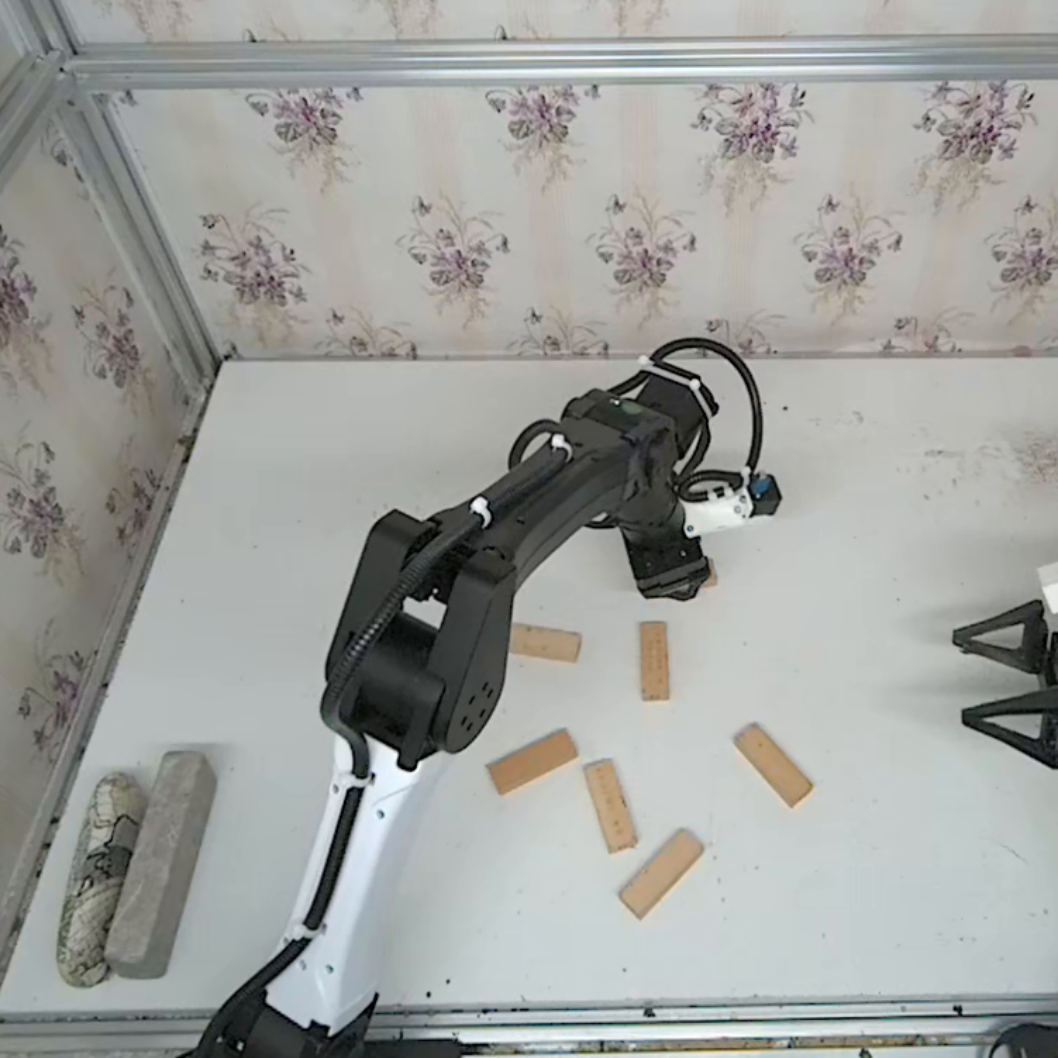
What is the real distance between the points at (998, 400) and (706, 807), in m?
0.614
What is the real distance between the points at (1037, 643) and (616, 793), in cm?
38.3
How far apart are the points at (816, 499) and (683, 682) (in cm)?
25.5
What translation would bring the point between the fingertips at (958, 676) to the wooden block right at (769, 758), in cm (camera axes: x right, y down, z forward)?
-14.8, 8.7, 6.8
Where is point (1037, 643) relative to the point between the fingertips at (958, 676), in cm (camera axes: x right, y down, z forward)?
7.6, -2.2, 3.3
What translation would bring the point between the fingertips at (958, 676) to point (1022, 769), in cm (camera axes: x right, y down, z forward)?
3.4, 6.1, -5.2
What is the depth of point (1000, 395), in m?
1.221
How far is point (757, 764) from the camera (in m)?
0.911
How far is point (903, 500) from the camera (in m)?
1.112
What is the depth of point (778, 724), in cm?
93.6
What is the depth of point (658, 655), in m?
0.968
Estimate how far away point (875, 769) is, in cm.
91.0
